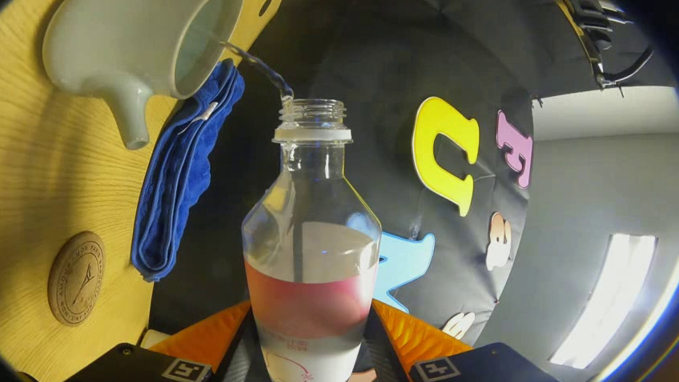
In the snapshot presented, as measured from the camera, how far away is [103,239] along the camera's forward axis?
0.455ft

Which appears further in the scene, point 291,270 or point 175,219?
point 175,219

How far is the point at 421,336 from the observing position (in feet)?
0.302

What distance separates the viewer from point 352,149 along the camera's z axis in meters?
0.556

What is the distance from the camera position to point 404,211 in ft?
2.040

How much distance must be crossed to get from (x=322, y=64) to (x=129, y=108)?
0.516 meters

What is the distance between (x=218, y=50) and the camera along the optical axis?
94mm

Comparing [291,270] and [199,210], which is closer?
[291,270]

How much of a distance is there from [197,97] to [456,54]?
0.783 metres

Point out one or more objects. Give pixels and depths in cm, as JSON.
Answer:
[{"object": "teapot", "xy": [137, 32], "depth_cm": 4.0}]

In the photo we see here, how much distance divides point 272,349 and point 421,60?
2.480 feet

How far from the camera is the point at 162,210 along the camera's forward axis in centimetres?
24.0

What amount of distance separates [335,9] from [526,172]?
3.720 ft

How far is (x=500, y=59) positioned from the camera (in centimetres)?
73.7

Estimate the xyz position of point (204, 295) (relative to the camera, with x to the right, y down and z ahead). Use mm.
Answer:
(-261, 236, 418)

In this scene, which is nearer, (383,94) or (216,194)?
(216,194)

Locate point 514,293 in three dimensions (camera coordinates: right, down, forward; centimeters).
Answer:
(92.1, 58.4, 99.2)

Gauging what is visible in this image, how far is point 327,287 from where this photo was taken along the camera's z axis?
8.9 cm
